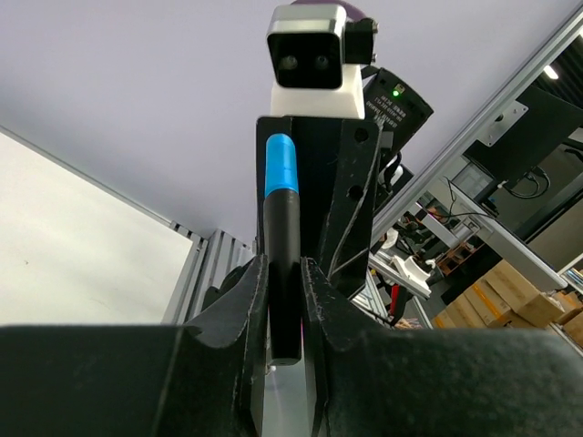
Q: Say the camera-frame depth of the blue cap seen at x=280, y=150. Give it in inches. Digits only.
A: 7.0
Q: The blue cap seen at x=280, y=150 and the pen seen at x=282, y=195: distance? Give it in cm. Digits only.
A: 3.0
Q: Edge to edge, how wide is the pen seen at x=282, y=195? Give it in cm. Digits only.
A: 1.4
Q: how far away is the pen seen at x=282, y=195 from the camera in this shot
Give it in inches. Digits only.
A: 6.3
